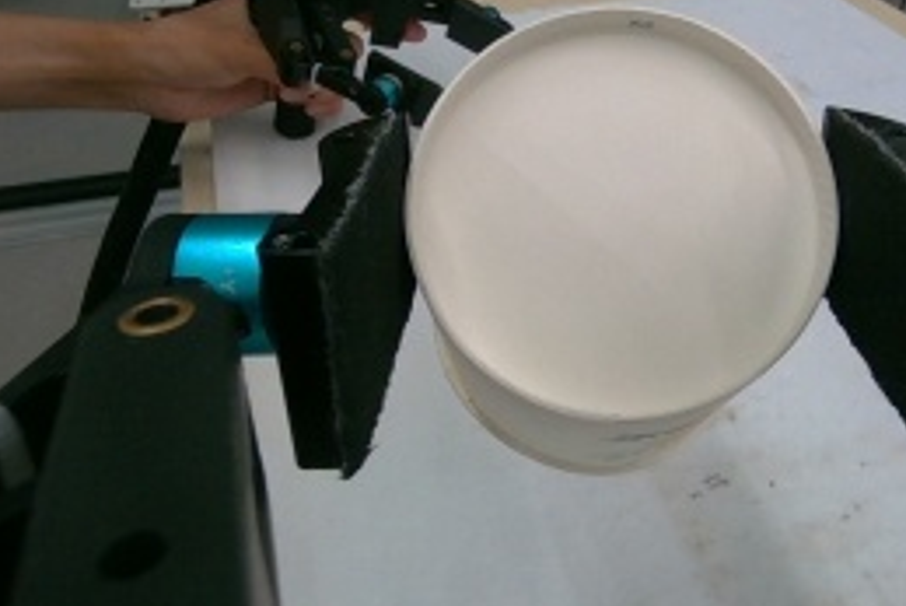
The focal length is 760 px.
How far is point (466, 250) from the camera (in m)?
0.098
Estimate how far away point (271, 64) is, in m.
0.392
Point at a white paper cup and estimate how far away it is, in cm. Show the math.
Location: (620, 211)
Edges: (482, 58), (743, 384)
Span in the image = √((743 - 482)² + (384 - 58)²) = 418 px
True span ≈ 5.4 cm
Distance = focal length · true span / span in the image = 760 · 5.4 / 418 = 9.8 cm
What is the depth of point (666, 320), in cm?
9.6
